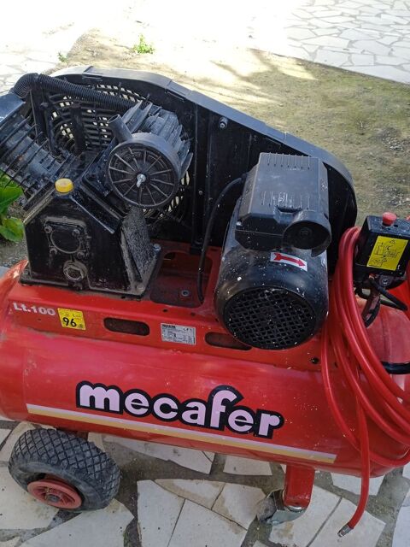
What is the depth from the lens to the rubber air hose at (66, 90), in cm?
75.7
